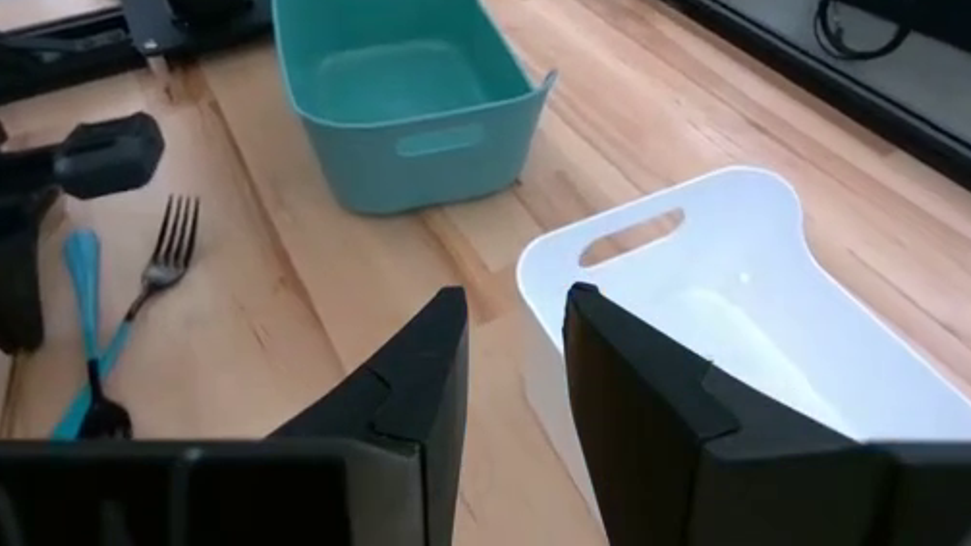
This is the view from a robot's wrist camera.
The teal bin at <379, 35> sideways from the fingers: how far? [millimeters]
75 mm to the left
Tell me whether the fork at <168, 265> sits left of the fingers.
yes
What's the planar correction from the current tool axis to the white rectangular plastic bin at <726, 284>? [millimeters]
125 mm to the right and 98 mm down
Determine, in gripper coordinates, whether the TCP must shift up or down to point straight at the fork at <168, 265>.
down
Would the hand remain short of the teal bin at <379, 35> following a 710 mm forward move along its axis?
no
